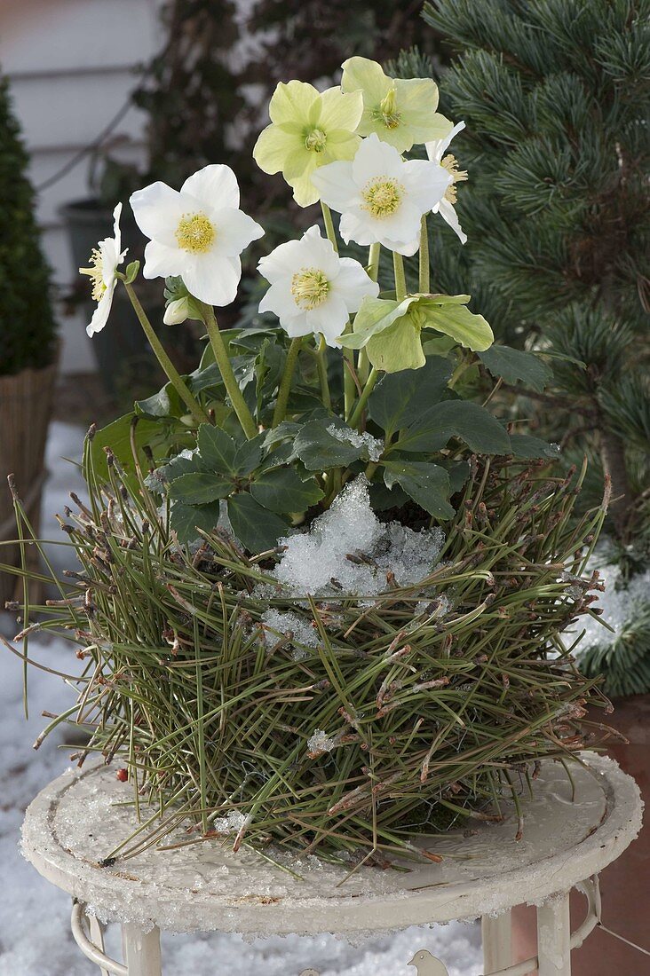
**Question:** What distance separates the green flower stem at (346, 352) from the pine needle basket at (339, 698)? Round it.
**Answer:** 8 inches.

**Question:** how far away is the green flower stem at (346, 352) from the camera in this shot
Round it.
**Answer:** 39 inches.

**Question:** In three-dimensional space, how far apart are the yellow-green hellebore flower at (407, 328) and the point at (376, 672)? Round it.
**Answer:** 8 inches.

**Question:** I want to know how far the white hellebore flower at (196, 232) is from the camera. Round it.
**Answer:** 37 inches.

